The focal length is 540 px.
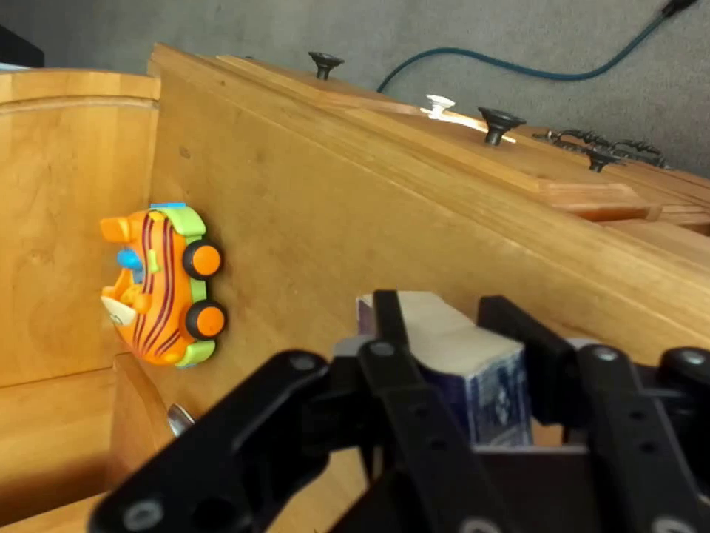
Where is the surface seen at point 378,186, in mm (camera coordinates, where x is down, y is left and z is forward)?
(-39, -11, 270)

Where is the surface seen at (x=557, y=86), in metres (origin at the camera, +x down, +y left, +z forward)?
(-0.318, -0.357, 0.973)

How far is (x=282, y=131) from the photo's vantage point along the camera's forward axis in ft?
1.066

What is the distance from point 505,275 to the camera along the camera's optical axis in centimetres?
22.1

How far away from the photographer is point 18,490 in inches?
20.16

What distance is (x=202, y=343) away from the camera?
39.2 centimetres

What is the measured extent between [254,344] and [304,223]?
0.102 m

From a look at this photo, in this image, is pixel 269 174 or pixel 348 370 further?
pixel 269 174

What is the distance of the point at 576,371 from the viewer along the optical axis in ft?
0.391

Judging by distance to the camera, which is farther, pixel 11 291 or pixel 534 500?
pixel 11 291

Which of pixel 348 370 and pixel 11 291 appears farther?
pixel 11 291

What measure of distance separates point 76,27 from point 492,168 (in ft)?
11.084

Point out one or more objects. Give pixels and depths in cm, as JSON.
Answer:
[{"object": "wooden side panel", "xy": [11, 244], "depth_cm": 42.4}, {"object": "orange toy car", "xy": [166, 292], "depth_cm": 37.3}]

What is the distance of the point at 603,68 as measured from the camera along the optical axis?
911 millimetres

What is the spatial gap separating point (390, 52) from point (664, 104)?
624 millimetres

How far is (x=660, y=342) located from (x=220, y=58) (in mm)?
410

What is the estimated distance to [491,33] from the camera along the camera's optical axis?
1061 mm

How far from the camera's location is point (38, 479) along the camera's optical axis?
521 millimetres
